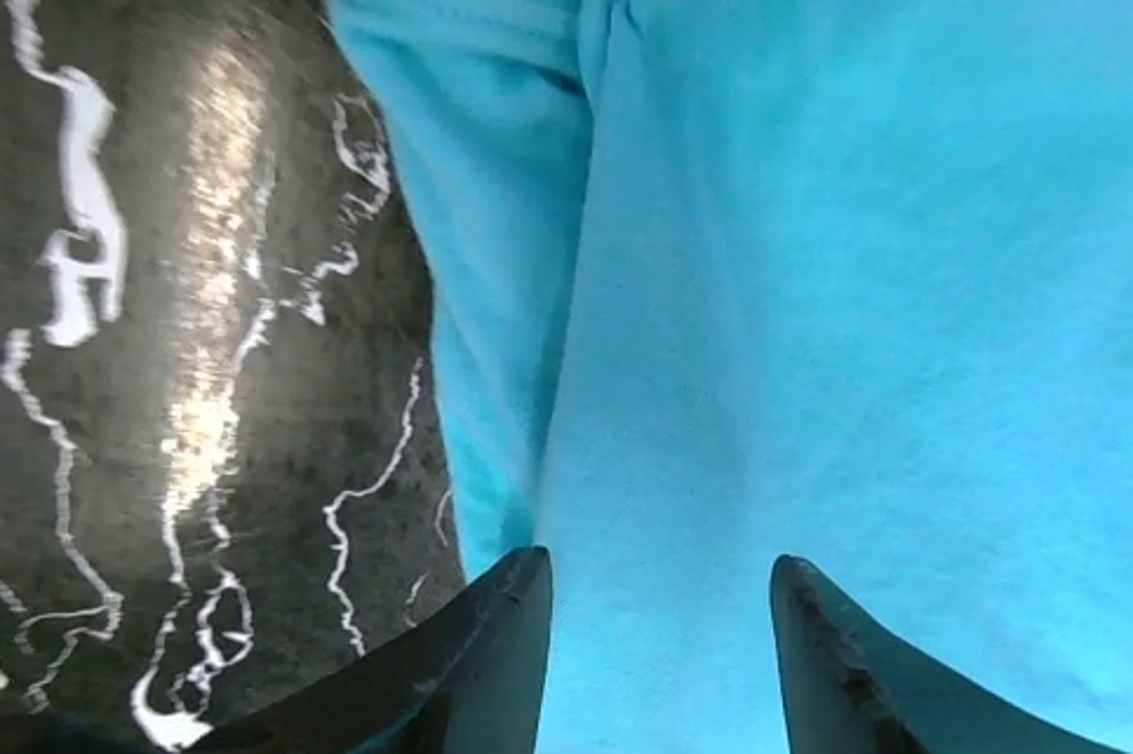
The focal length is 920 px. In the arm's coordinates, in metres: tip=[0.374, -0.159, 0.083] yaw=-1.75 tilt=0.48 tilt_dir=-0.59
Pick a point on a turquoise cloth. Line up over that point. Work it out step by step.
Turquoise cloth: at (896, 236)
Where the gripper would land: (629, 485)
Gap right in the image ~ 0.054 m
Gap up in the image ~ 0.045 m
Image right, in the arm's axes = (cos(yaw), sin(yaw)) = (cos(-1.75), sin(-1.75)) = (-0.178, -0.984)
Image up, in the arm's axes = (-sin(yaw), cos(yaw)) = (0.984, -0.178)
Move = gap right * image right + gap up * image up = 0.054 * (-0.178, -0.984) + 0.045 * (0.984, -0.178) = (0.035, -0.061) m
Goal = tip + move = (0.374, -0.159) + (0.035, -0.061) = (0.409, -0.220) m
Distance to move = sqrt(0.035**2 + (-0.061)**2) = 0.070 m
Lined up before moving (within 0.02 m)? 0.070 >= 0.02, so no
